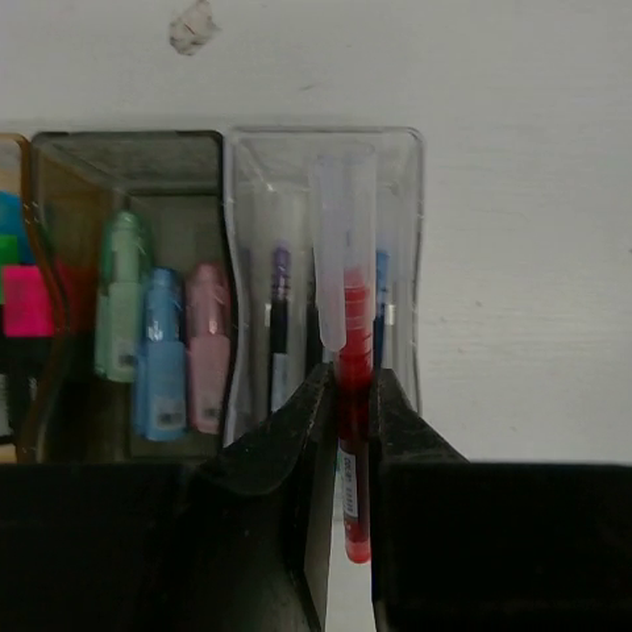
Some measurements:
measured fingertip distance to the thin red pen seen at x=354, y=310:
1.2 inches
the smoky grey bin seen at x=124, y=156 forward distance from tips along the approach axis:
4.7 inches
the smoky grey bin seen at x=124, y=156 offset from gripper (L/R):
Left: 4.3 inches
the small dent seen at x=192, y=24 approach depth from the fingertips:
8.4 inches
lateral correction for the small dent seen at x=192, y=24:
Left
